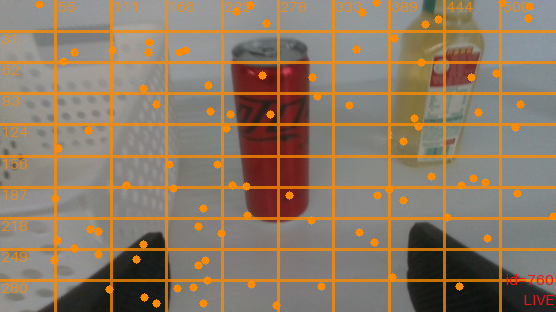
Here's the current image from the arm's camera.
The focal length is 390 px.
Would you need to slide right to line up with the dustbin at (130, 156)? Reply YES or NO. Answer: NO.
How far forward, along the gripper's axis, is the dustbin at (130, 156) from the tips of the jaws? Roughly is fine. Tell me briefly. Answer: About 114mm along the axis.
